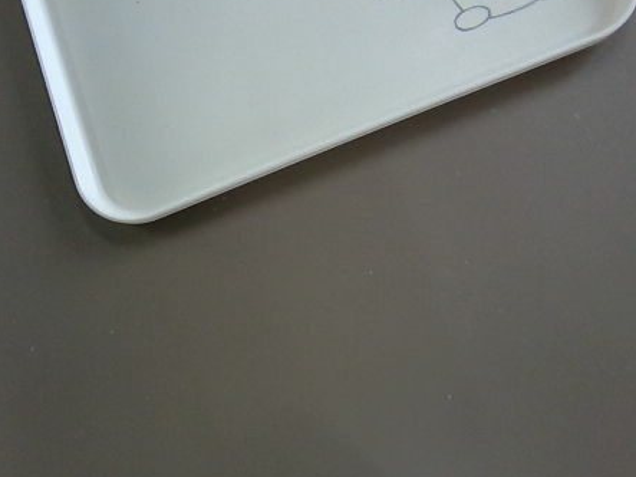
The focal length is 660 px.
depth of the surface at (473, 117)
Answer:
About 34.3 cm from the camera.
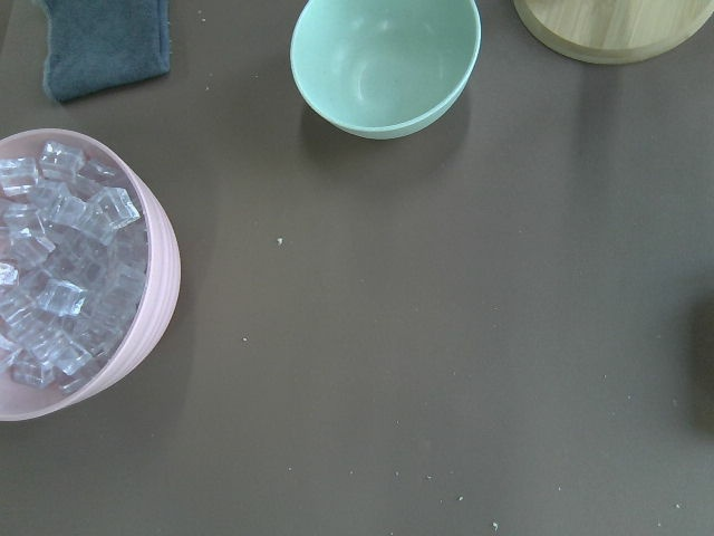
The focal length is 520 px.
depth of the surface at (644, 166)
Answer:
About 36.4 cm from the camera.
